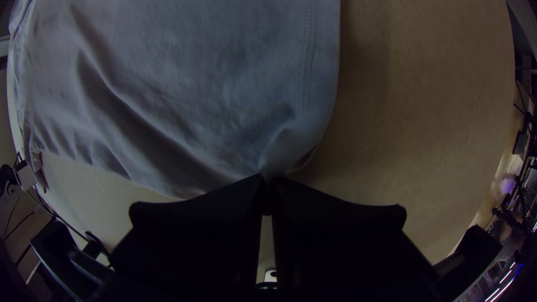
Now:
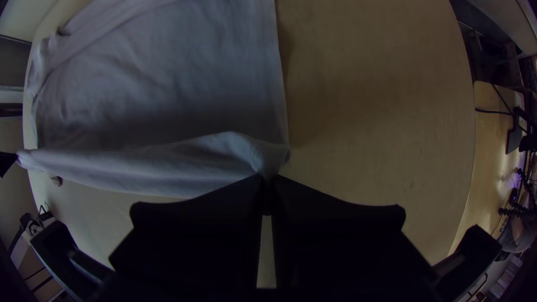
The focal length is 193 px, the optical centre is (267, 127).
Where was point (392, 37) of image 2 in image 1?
out of view
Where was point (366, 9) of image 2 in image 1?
out of view
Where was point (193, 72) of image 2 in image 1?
out of view
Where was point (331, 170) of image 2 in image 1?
[394, 81]
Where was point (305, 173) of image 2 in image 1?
[358, 75]
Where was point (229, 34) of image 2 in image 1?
out of view
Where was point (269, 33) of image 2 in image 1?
out of view
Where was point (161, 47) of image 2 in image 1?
out of view
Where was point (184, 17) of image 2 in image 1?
out of view
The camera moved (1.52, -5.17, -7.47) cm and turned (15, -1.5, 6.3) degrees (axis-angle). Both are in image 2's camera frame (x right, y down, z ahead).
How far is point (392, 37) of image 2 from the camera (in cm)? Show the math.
Match in image 1: out of view, so can't triangulate
Depth ≈ 16.0 cm
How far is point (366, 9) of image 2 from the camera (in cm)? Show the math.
Match in image 1: out of view, so can't triangulate
Depth ≈ 16.1 cm
